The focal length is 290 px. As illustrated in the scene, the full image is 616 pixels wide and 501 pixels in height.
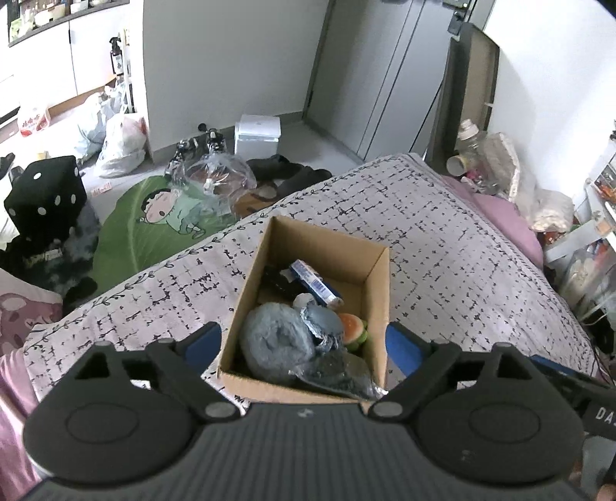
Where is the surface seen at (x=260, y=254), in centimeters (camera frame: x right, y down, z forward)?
(-5.0, -0.4, 32.4)

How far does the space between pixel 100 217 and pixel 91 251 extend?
7.04 inches

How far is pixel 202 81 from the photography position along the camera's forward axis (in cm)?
102.4

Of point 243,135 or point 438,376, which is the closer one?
point 438,376

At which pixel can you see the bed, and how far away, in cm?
(461, 269), 47.8 cm

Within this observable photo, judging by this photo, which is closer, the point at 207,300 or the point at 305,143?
the point at 207,300

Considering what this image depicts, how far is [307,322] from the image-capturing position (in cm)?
29.4

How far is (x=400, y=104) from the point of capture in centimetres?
111.1

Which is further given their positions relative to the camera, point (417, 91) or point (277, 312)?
point (417, 91)

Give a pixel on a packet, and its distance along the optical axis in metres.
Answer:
(316, 285), 0.347 metres

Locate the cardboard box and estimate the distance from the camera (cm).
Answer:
(370, 277), 38.9 cm

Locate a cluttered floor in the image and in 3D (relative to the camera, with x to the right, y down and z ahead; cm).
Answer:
(327, 153), at (12.3, -54.7, 144.1)

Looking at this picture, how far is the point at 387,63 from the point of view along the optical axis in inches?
40.91

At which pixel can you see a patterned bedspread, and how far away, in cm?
[461, 250], 50.3 cm

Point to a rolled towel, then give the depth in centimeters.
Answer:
(277, 339), 28.3 centimeters

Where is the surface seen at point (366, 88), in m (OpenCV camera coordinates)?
(0.300, -0.819, 1.193)

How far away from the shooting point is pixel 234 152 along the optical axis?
1236 mm

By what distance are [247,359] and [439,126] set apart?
74.1 centimetres

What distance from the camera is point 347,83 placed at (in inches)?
49.51

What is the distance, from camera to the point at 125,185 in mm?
1053

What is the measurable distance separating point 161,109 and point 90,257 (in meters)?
0.676

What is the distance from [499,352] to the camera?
0.258 ft

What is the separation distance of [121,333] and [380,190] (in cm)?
51.4
